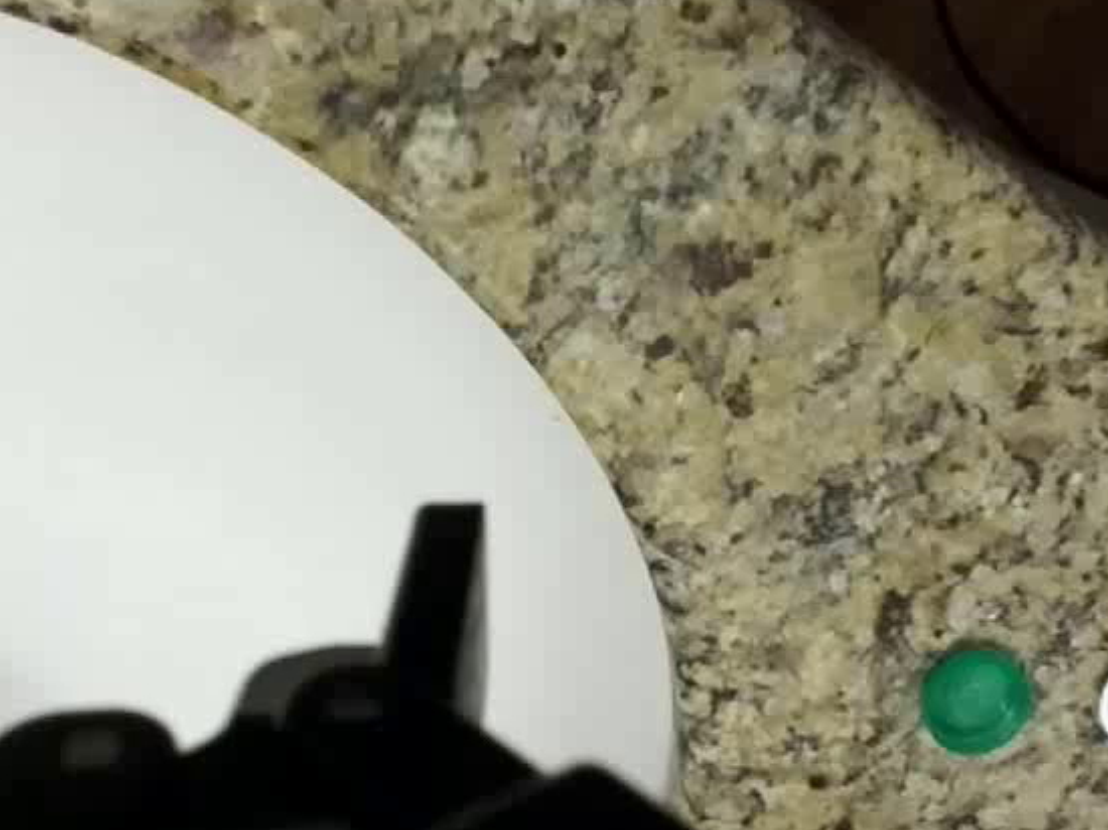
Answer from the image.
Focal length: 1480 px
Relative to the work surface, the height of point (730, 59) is 0 mm.
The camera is 364 mm above the work surface.
